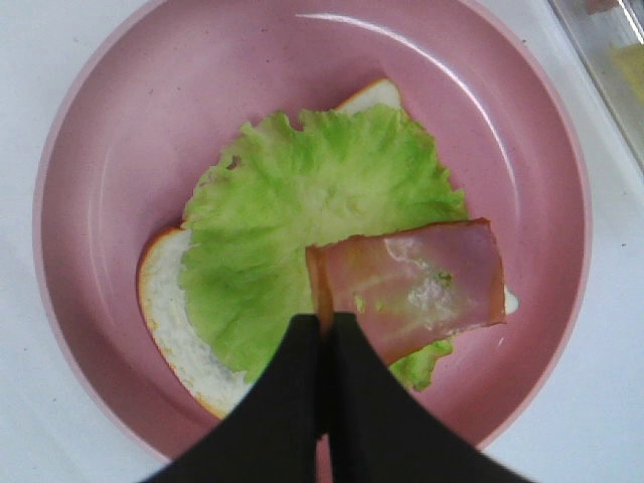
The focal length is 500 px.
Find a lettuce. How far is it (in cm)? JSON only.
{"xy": [292, 221], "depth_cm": 18.5}
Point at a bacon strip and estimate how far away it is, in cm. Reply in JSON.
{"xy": [412, 286], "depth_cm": 16.6}
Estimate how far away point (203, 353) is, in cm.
19.1
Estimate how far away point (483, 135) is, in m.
0.210
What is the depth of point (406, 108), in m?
0.208
